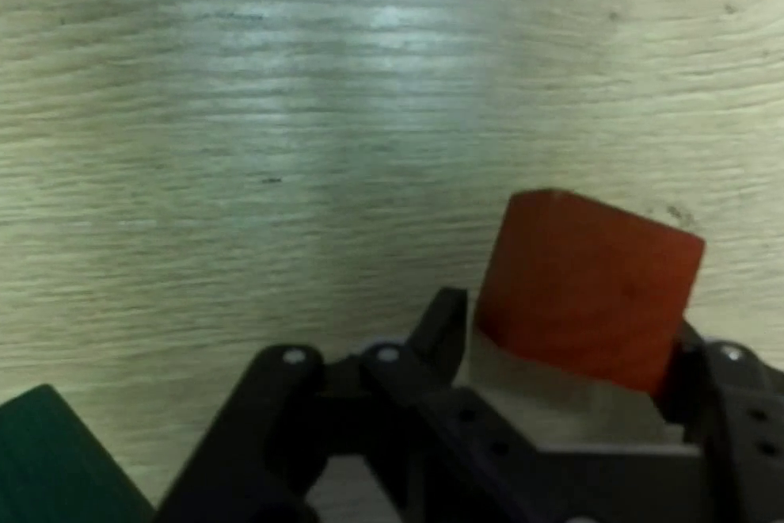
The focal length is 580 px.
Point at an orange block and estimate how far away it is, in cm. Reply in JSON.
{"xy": [592, 266], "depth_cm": 13.9}
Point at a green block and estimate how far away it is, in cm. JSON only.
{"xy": [19, 472], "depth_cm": 12.3}
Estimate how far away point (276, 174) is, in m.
0.16
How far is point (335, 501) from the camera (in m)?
0.18
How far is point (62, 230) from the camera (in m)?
0.16
